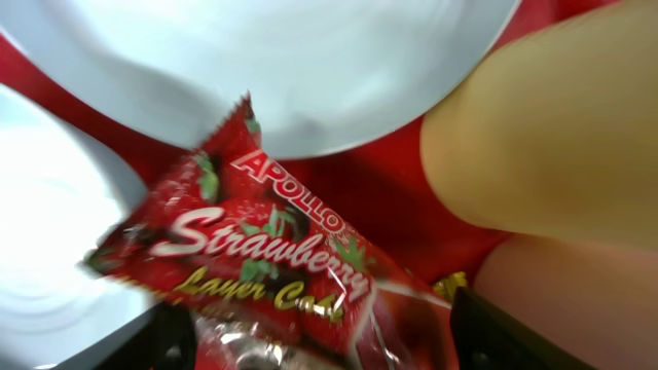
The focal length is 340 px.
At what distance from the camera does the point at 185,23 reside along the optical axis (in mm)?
118

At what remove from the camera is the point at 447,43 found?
12.3 cm

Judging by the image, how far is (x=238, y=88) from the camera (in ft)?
0.40

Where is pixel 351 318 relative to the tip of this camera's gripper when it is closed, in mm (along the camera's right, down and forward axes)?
(6, -1, -12)

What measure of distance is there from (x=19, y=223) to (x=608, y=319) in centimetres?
19.6

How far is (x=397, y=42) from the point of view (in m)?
0.13

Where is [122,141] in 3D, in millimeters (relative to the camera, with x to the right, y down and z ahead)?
(-77, -17, 124)

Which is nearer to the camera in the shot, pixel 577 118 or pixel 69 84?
pixel 577 118

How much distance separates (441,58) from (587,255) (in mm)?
85

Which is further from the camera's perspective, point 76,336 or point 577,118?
point 76,336

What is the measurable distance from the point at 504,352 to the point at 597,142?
0.152ft

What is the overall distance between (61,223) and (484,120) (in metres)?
0.15

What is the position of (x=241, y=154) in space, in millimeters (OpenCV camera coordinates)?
(-23, -8, 87)

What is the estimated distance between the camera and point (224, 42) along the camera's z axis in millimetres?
120

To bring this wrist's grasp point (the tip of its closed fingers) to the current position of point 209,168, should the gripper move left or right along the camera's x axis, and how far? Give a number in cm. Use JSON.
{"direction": "left", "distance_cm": 2.9}

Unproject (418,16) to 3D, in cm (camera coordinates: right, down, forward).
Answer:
(3.4, -6.4, 12.6)

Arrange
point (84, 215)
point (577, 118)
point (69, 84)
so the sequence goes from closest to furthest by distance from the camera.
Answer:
1. point (577, 118)
2. point (69, 84)
3. point (84, 215)

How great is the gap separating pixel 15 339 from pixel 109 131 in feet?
0.28

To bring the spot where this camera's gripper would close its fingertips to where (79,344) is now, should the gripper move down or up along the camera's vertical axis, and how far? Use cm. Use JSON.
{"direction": "down", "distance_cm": 2.7}

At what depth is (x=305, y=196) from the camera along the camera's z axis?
0.09 m

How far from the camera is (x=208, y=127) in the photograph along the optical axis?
11.6cm

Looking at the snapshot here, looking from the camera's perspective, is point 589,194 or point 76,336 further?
point 76,336

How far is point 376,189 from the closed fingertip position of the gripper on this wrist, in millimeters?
56

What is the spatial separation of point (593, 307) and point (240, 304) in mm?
101

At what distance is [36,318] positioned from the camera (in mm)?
124

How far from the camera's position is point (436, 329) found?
0.312 ft

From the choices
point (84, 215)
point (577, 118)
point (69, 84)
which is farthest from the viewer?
point (84, 215)
